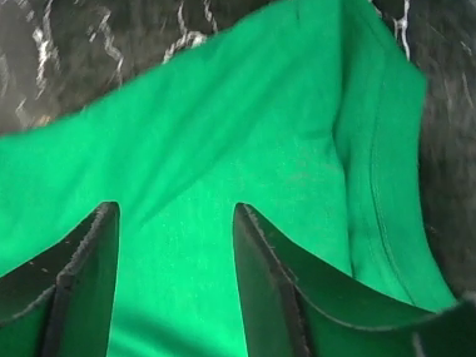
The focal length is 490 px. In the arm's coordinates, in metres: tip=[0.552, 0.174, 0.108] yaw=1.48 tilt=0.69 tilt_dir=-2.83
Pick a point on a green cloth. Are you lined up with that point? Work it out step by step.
Green cloth: pixel (288, 118)
Spot straight below the gripper: (236, 147)
Gap right in the picture ≈ 0.025 m
Gap up in the picture ≈ 0.015 m
Picture right, in the arm's axes = (cos(yaw), sin(yaw)) = (cos(1.48), sin(1.48)) = (0.091, 0.996)
Picture up, in the arm's axes = (-sin(yaw), cos(yaw)) = (-0.996, 0.091)
Move = gap right × picture right + gap up × picture up = 0.025 × (0.091, 0.996) + 0.015 × (-0.996, 0.091) = (-0.013, 0.026) m
New position = tip + move = (0.552, 0.174) + (-0.013, 0.026) = (0.539, 0.200) m
Length of the move = √((-0.013)² + 0.026²) = 0.029 m
Lined up (within 0.02 m)? 0.029 ≥ 0.02, so no
